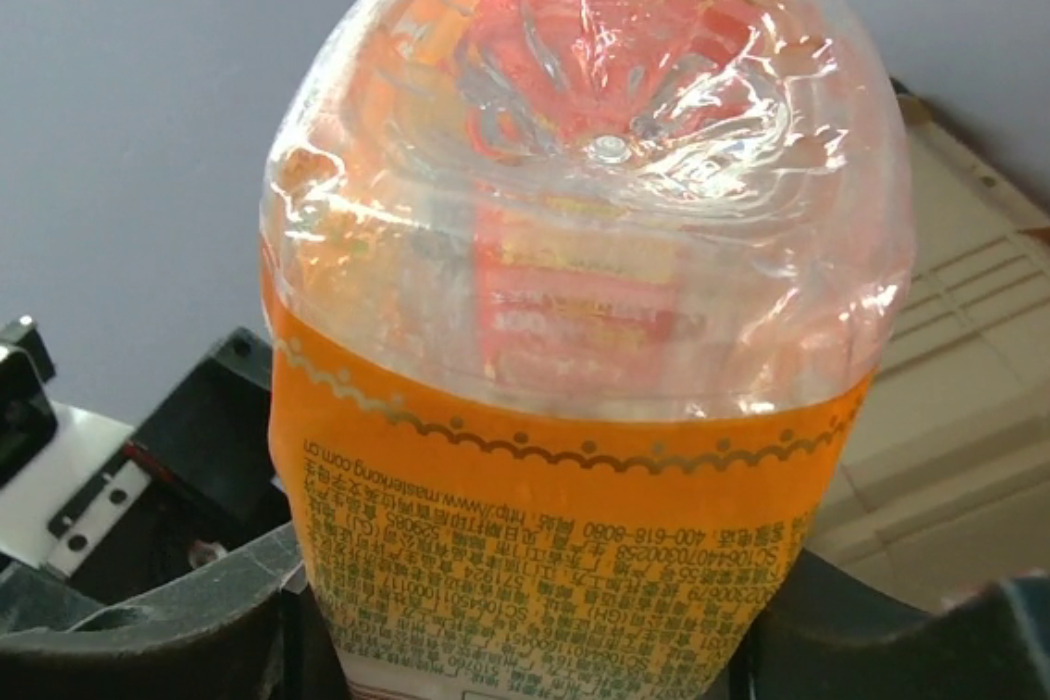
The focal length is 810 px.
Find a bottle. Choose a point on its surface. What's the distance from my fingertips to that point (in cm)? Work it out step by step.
Where the fingertips would meet: at (539, 471), depth ≈ 14.9 cm
Bottle: at (591, 236), depth ≈ 6.9 cm
Ahead = object depth − fingertip depth = 6.9 − 14.9 = -8.0 cm
Right of the fingertips ≈ 0.8 cm
Down from the fingertips ≈ -3.0 cm
Total distance = √(ahead² + right² + down²) = √((-8.0)² + 0.8² + (-3.0)²) = 8.6 cm
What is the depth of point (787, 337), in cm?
6.9
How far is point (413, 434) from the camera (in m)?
0.070
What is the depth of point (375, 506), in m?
0.076
